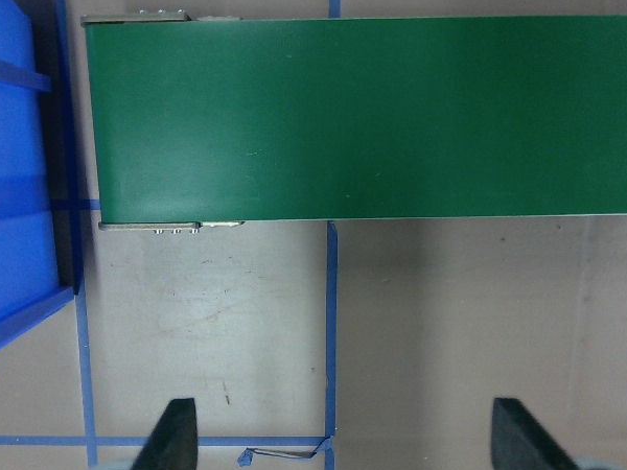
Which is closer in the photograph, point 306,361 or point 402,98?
point 402,98

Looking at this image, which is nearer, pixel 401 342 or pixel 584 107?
pixel 584 107

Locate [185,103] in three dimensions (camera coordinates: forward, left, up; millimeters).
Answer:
(369, 98, 100)

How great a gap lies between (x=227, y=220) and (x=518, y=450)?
0.956 ft

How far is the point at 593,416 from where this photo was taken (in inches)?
19.27

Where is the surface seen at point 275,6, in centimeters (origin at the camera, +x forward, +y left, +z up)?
(42.4, 3.3, 20.0)

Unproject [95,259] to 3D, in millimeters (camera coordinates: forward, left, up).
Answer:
(458, 206, -23)

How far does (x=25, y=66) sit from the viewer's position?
406 millimetres

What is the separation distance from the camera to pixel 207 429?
48.7 cm

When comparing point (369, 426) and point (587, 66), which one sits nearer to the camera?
point (587, 66)

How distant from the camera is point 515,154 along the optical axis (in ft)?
1.240

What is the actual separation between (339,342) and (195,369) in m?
0.143

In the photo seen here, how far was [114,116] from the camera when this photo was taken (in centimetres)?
36.9

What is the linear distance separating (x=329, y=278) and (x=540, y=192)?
197 mm

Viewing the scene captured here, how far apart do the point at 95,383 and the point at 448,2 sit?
0.487 meters

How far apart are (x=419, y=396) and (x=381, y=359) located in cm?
5.4

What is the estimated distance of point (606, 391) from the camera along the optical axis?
485mm

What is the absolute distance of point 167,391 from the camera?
0.480 meters

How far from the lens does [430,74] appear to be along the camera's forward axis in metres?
0.368

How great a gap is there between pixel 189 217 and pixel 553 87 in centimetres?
29.8

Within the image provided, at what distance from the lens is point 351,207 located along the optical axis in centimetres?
38.2
